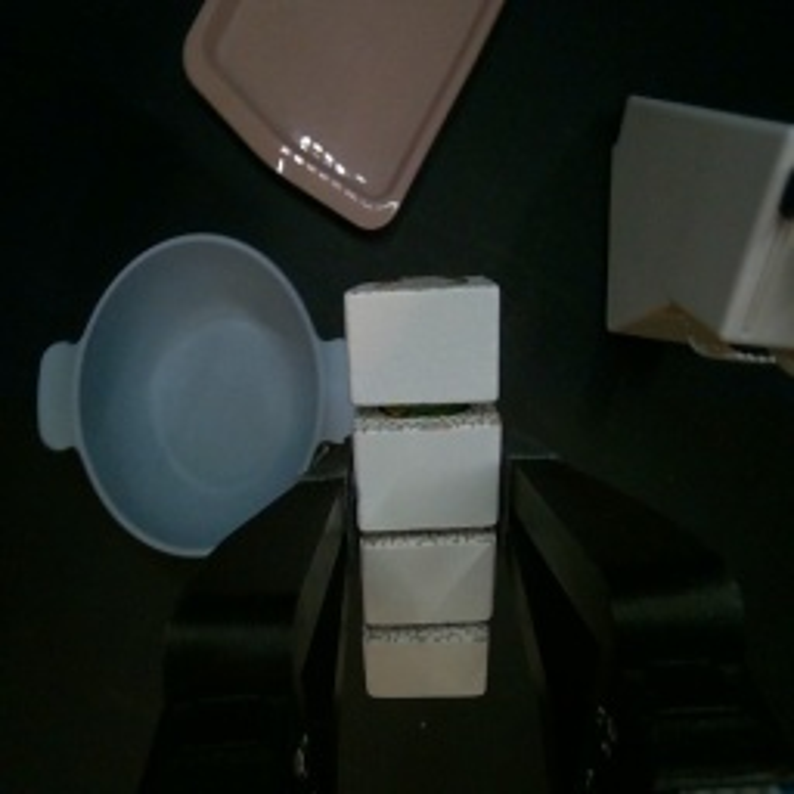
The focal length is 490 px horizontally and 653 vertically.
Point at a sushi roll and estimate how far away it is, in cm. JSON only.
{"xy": [426, 373], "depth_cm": 11.0}
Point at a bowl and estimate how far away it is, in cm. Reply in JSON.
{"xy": [203, 395], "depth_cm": 27.8}
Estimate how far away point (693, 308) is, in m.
0.215
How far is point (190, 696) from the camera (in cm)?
7.0
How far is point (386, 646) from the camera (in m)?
0.123
